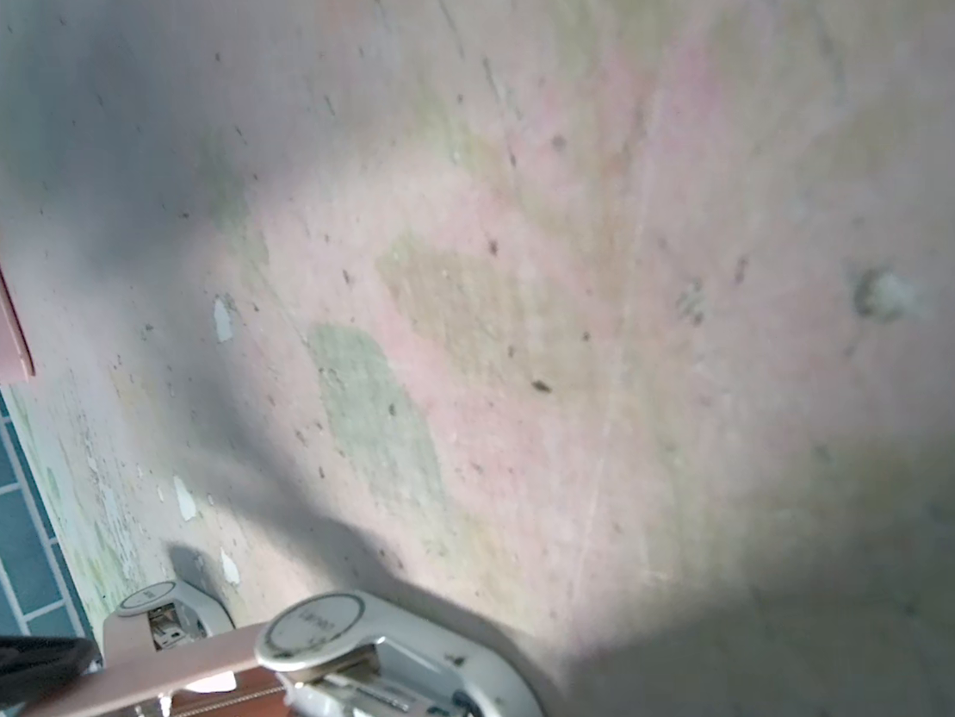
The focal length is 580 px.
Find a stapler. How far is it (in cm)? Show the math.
Position in the image: (344, 686)
Opposite edges: (24, 709), (528, 687)
Apparent span = sqrt((528 - 24)^2 + (709 - 687)^2) = 504 px
Actual span: about 9.7 cm
Distance = focal length * actual span / apparent span = 580 * 9.7 / 504 = 11.2 cm
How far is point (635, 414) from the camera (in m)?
0.072
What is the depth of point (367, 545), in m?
0.130
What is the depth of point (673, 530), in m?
0.073
